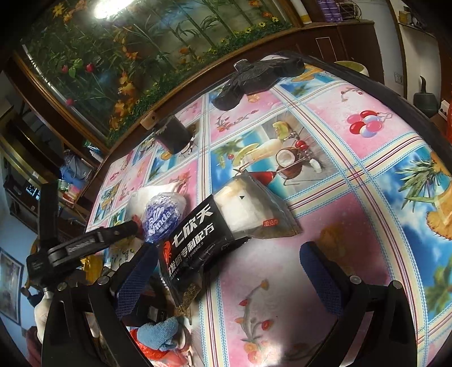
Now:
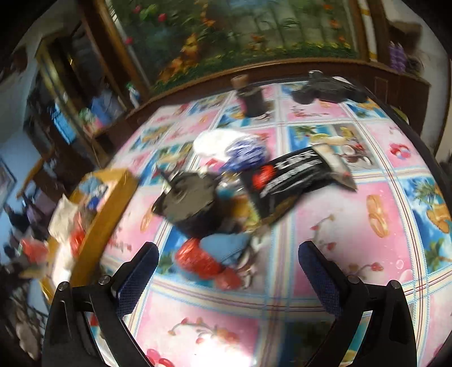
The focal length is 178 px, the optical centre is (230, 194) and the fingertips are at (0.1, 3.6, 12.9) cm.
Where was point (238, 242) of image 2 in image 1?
[163, 332]
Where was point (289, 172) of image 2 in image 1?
[183, 252]
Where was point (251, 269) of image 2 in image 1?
[189, 350]
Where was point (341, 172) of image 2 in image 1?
[254, 227]
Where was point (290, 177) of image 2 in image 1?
[184, 259]
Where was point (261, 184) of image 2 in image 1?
[166, 267]
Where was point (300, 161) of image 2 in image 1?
[193, 230]
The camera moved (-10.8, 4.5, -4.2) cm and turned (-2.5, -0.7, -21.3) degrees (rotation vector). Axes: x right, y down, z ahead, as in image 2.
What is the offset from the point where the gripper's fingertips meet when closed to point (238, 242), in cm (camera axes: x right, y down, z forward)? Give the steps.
Match in image 1: (163, 332)
Lens distortion: too large to triangulate
Depth by eye ≈ 15.9 cm
Right of the camera = (x − centre x) × depth / focal length = (238 − 230) × 15.9 / 178 = 0.7 cm
Down from the camera = (y − centre y) × depth / focal length = (242 − 194) × 15.9 / 178 = 4.3 cm
Offset = (right, down, depth) − fingertips = (0.7, 4.3, 15.9) − (0.1, 3.6, 12.9) = (0.6, 0.7, 3.0) cm
Between the fingers? no
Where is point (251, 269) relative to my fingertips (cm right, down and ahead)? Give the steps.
Match in image 1: (189, 350)
Lens distortion: too large to triangulate
Depth by eye ≈ 16.4 cm
Right of the camera ≈ 2.0 cm
Down from the camera ≈ 7.4 cm
Offset = (right, down, depth) − fingertips = (2.0, 7.4, 16.4) − (0.1, 3.6, 12.9) = (1.9, 3.8, 3.5) cm
Between the fingers? no
